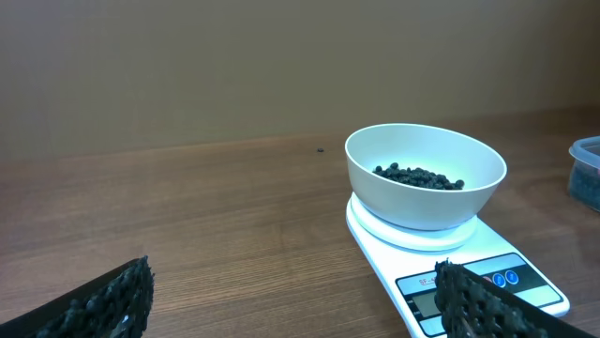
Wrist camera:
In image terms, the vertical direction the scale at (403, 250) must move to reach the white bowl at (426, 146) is up.
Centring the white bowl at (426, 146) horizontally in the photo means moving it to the left.
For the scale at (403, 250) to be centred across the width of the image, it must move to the left.
